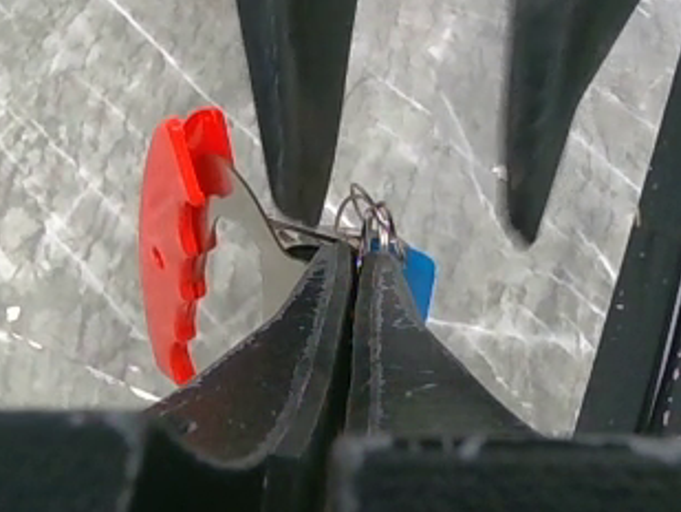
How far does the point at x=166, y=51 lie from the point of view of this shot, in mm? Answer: approx. 459 mm
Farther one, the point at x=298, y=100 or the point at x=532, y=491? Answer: the point at x=298, y=100
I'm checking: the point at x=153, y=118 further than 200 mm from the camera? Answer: yes
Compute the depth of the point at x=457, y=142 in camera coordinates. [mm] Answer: approx. 450 mm
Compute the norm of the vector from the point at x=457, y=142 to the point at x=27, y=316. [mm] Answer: approx. 225 mm
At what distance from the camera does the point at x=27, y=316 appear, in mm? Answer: approx. 402 mm
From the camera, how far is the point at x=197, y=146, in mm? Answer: approx. 196 mm
